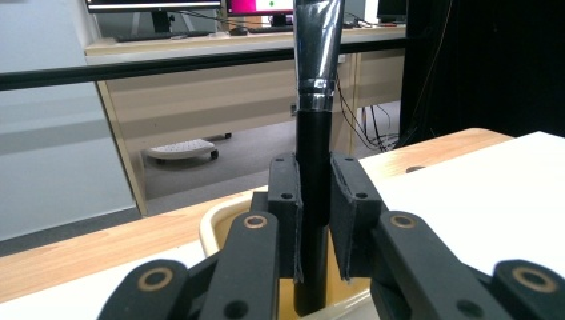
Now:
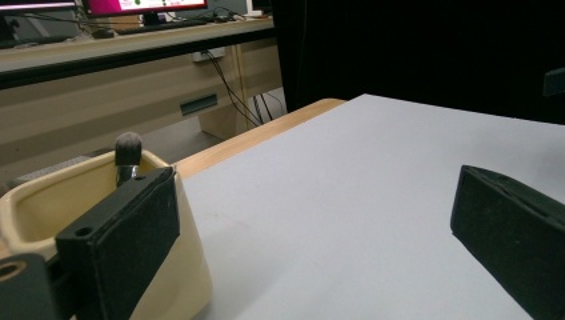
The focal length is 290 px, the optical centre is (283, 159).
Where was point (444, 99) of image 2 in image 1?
out of view
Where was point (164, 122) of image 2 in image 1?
[274, 119]
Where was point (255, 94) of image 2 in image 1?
[365, 104]
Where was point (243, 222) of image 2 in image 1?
hidden
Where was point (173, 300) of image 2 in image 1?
out of view
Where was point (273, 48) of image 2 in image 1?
[397, 60]
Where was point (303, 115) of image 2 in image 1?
[450, 144]
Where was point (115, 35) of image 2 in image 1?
[247, 33]
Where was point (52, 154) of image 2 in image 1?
[178, 133]
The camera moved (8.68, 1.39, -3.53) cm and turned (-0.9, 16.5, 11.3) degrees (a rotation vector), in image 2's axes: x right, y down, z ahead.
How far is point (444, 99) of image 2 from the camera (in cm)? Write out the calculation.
In image 1: out of view, so can't triangulate
Depth by eye ≈ 111.0 cm
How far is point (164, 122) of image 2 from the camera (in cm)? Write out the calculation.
In image 1: (274, 119)
Lens distortion: small
Without the rotation = (274, 119) rotated by (0.9, -16.5, -11.3) degrees = (179, 123)
Disparity in x = 179 - 164 = 15 px
Pixels from centre = 179 - 283 = -104 px
Depth = (focal length * move right - pixels from centre * move ahead) / disparity = (290 * 8.68 - (-104) * (-3.53)) / 15 = (2517.2 - 367.12) / 15 = 2150.08 / 15 = 143.3 cm
